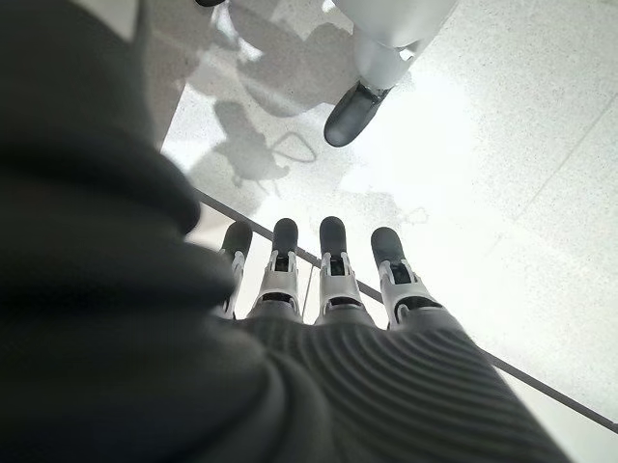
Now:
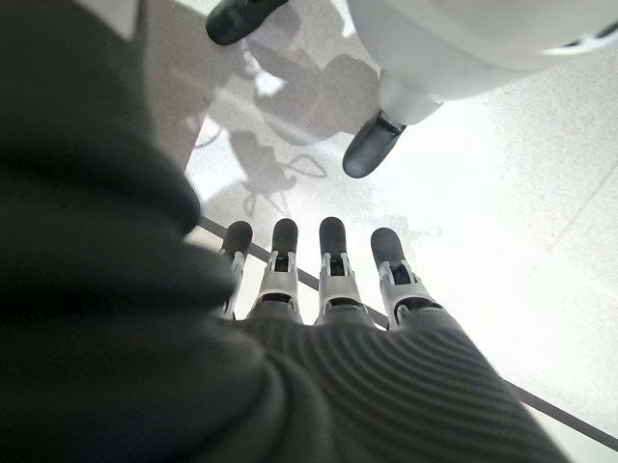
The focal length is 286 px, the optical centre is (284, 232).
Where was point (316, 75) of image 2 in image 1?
[299, 40]
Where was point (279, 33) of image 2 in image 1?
out of view
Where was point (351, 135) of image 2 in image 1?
[333, 105]
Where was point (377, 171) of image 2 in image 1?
[357, 139]
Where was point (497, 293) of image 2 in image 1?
[465, 260]
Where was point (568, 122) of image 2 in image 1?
[539, 96]
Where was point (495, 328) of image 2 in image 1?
[462, 293]
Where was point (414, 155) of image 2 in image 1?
[393, 125]
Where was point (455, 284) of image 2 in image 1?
[426, 251]
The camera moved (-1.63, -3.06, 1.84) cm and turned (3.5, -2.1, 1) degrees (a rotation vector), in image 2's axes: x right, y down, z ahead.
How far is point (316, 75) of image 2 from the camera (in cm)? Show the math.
Match in image 1: (299, 40)
Lens distortion: small
Corrected for the turn = (299, 40) rotated by (-3.5, 2.1, -1) degrees = (306, 64)
Disparity in y = 64 - 75 = -11 px
Pixels from centre = 64 - 232 = -168 px
Depth = (focal length * move down - pixels from centre * move ahead) / disparity = (286 * (-3.06) - (-168) * 1.84) / (-11) = (-875.16 - (-309.12)) / (-11) = -566.04 / (-11) = 51.5 cm
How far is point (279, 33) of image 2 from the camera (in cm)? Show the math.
Match in image 1: out of view, so can't triangulate
Depth: about 52.3 cm
